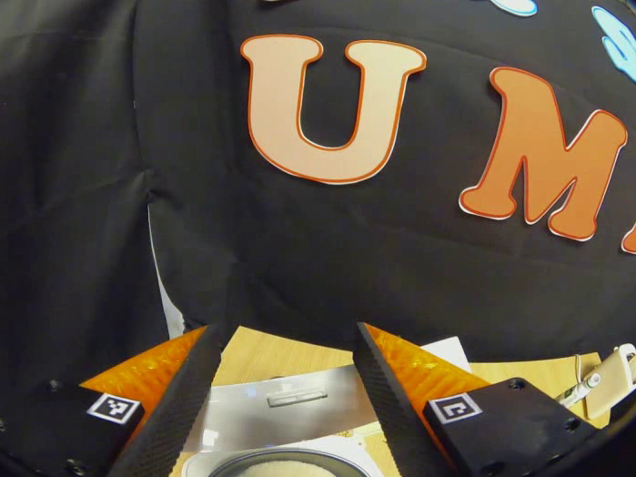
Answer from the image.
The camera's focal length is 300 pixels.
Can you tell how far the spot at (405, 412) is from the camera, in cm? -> 7.8 centimeters
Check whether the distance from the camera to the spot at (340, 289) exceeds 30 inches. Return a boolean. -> false
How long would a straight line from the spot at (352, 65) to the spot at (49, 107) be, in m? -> 0.545 meters
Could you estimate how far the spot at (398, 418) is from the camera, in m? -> 0.081 meters
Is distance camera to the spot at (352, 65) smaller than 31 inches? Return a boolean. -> true
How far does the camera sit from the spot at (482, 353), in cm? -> 65.2 centimeters
